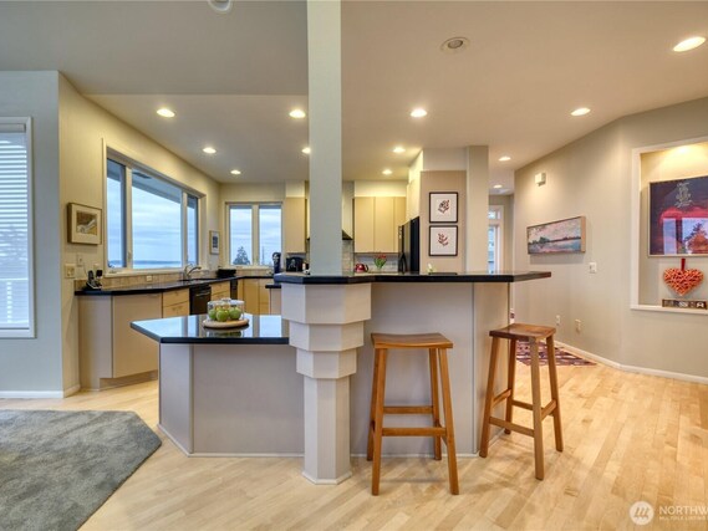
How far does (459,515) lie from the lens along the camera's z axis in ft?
4.77

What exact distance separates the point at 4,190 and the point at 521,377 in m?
4.75

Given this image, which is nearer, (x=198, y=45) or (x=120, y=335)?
(x=198, y=45)

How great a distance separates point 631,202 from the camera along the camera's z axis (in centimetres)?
346

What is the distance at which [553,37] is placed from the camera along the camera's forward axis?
7.32ft

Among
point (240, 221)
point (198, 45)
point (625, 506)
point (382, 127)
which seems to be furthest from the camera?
point (240, 221)

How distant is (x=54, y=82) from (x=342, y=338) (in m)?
3.19

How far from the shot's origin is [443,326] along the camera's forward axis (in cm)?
189

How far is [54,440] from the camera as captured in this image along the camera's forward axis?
1.99 meters

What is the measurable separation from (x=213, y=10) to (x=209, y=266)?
4470mm

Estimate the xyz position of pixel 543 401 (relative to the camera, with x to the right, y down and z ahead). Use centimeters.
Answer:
(150, 108, 269)

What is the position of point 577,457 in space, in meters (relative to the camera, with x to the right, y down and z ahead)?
(1.26, 1.08, 1.92)

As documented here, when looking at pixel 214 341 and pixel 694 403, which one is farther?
pixel 694 403

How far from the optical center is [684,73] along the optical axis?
271cm

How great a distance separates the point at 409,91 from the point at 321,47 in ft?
5.02

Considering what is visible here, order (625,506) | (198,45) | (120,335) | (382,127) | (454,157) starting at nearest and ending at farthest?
1. (625,506)
2. (198,45)
3. (120,335)
4. (382,127)
5. (454,157)

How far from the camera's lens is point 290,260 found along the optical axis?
597cm

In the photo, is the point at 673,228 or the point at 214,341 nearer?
the point at 214,341

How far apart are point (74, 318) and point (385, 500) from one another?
2902 mm

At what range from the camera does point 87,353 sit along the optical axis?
286 centimetres

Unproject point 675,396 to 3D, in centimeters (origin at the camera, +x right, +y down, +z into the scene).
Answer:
(265, 108, 283)

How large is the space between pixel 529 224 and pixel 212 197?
535 cm

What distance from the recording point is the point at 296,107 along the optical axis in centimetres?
325
